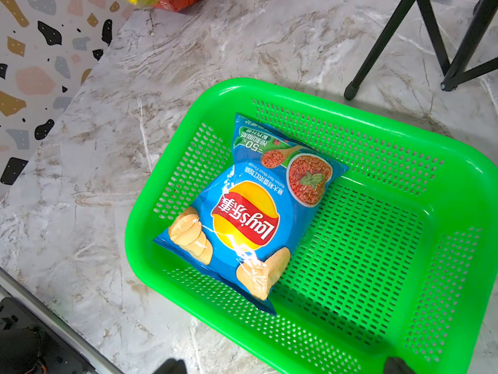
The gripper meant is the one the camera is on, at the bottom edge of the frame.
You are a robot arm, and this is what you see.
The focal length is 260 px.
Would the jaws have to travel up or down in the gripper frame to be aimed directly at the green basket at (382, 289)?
down
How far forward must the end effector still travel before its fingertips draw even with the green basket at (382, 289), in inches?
7.8
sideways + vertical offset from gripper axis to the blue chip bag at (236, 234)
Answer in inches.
2.2 left, 2.4 down
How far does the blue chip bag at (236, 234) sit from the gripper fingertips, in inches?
8.6
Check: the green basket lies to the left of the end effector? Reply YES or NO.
NO.
